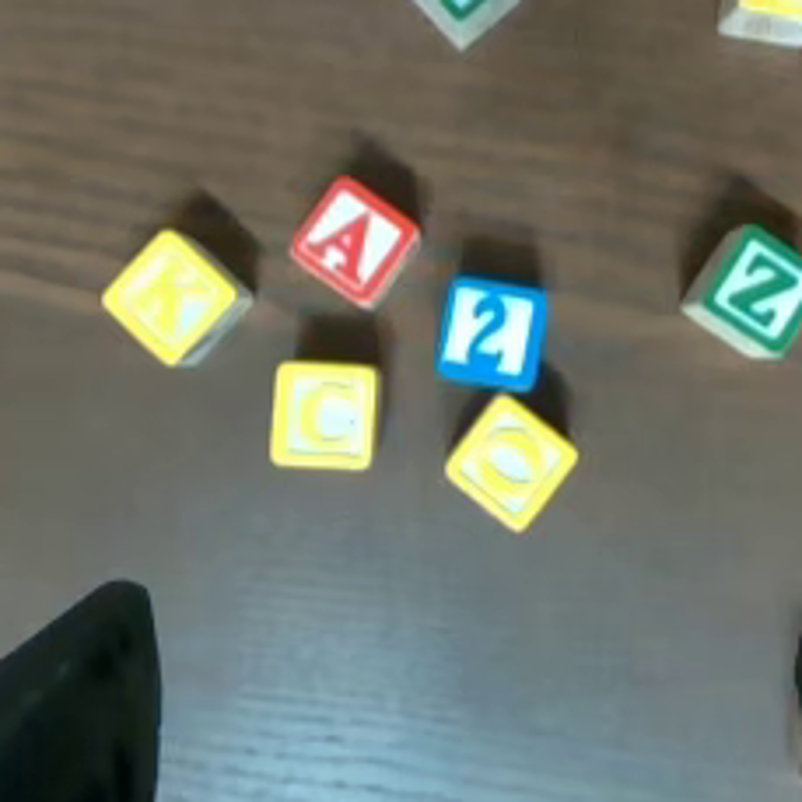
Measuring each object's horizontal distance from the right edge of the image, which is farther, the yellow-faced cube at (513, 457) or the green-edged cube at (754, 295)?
the yellow-faced cube

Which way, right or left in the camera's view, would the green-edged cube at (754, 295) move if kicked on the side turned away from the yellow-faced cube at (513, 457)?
left

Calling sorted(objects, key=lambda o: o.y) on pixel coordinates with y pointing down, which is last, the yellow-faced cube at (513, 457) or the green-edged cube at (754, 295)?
the yellow-faced cube

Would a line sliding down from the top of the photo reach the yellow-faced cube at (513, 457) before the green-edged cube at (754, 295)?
no

